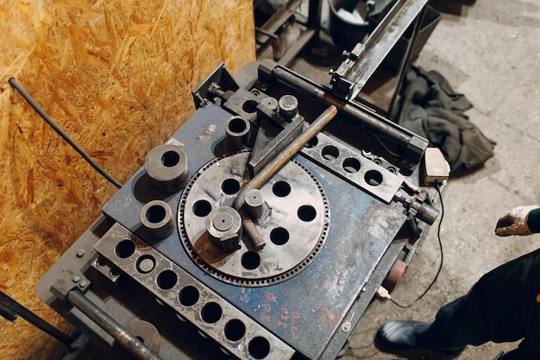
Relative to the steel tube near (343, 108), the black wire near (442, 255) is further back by 1.2 feet.
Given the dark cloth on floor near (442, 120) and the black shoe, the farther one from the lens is the dark cloth on floor.
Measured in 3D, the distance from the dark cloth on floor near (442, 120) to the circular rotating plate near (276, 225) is 3.8 feet.
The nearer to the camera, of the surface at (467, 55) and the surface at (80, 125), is the surface at (80, 125).
